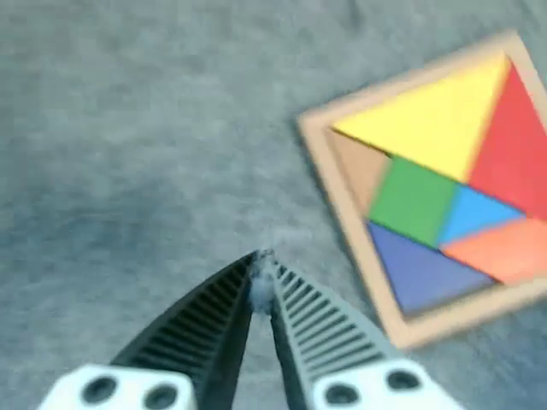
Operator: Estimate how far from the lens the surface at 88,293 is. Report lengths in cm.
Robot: 20
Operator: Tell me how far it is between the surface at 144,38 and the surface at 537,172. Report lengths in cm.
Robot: 22
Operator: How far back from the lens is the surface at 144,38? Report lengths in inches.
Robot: 8
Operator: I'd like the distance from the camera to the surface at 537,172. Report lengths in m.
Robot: 0.19
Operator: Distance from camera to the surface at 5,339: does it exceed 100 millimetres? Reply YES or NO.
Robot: YES.
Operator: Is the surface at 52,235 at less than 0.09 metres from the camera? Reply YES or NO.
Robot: NO.
